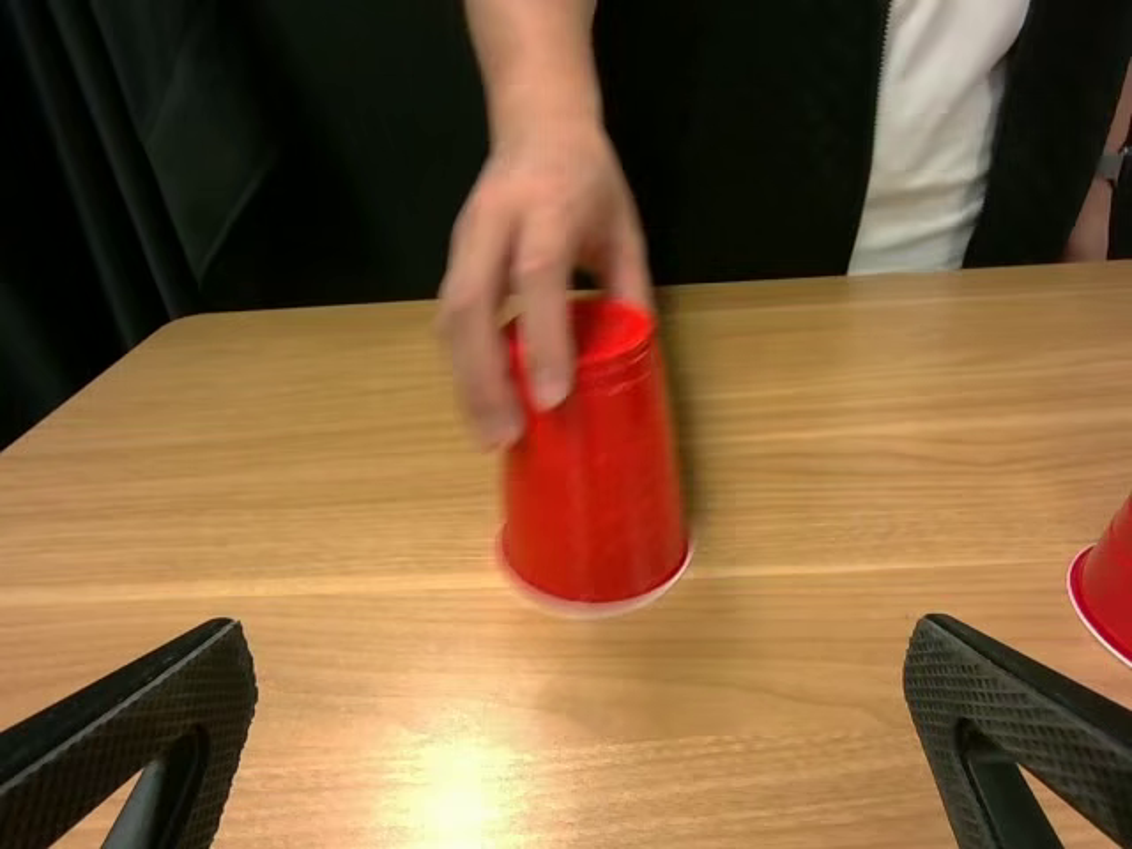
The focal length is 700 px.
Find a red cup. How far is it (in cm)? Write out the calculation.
Pixel: (595, 531)
Edge pixels: (505, 470), (673, 444)
Size in the image = sqrt((673 - 505)^2 + (470 - 444)^2) = 170 px
True size ≈ 7.0 cm
Depth = focal length * true size / size in the image = 700 * 7.0 / 170 = 28.8 cm
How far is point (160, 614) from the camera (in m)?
0.316
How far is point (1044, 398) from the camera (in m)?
0.415
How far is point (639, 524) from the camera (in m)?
0.287
